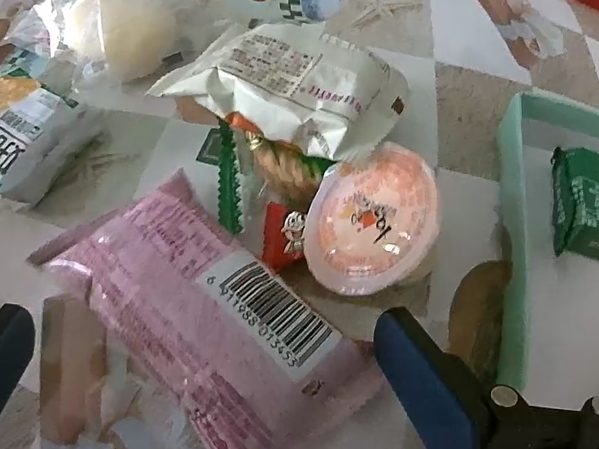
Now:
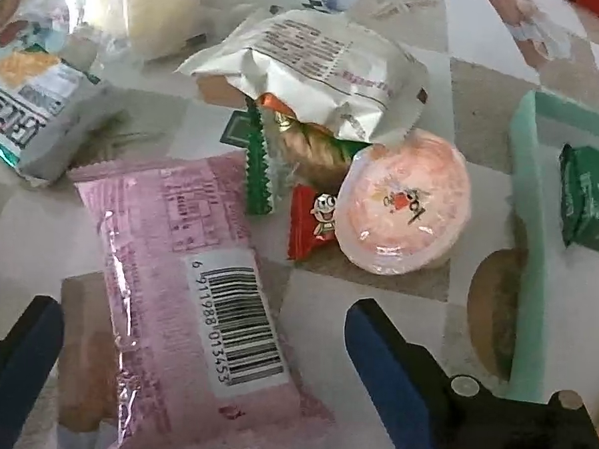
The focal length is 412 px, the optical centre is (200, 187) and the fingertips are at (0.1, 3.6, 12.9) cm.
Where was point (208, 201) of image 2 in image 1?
[178, 223]
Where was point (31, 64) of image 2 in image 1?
[13, 89]
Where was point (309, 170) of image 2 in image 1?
[281, 187]
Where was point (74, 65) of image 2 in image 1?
[54, 89]
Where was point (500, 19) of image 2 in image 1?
[489, 18]
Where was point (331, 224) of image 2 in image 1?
[301, 243]
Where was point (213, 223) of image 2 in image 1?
[183, 245]
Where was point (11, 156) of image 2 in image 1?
out of view
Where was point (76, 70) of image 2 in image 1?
[55, 95]
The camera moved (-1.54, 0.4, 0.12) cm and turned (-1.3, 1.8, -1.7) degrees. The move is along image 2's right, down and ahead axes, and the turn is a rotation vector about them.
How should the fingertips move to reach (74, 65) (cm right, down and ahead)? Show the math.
In image 1: (54, 89)
Lens distortion: small
Without the rotation = (54, 89) rotated by (1.3, -1.8, 1.7) degrees = (42, 73)
Shift in x = 42 - 74 = -32 px
Pixels from centre = 42 - 200 = -158 px
Depth = (focal length · move right - pixels from centre · move ahead) / shift = (412 · (-1.54) - (-158) · 0.12) / (-32) = (-634.48 - (-18.96)) / (-32) = -615.52 / (-32) = 19.2 cm
Right of the camera ≈ -6.3 cm
Down from the camera ≈ -6.1 cm
Offset = (right, down, depth) - fingertips = (-6.3, -6.1, 19.2) - (0.1, 3.6, 12.9) = (-6.4, -9.7, 6.3) cm
Between the fingers? no
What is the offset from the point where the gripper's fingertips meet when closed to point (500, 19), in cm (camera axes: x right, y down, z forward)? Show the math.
In image 1: (489, 18)
Lens distortion: too large to triangulate
Depth ≈ 18.9 cm
Right of the camera ≈ 18.6 cm
Down from the camera ≈ -10.5 cm
Offset = (right, down, depth) - fingertips = (18.6, -10.5, 18.9) - (0.1, 3.6, 12.9) = (18.5, -14.1, 6.0) cm
Between the fingers? no
